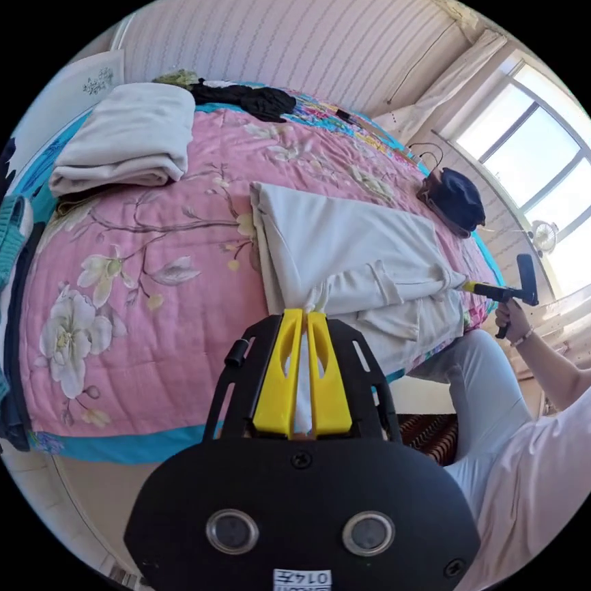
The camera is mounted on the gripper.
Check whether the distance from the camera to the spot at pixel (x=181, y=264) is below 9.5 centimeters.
No
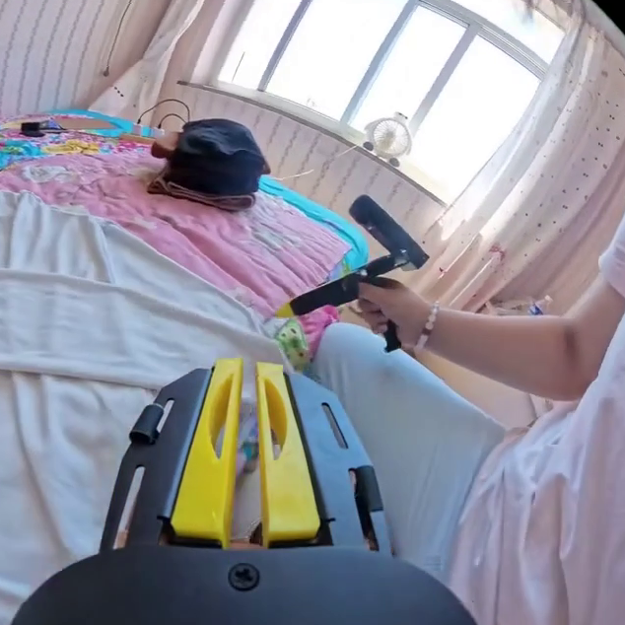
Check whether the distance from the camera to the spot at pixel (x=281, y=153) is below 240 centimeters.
Yes
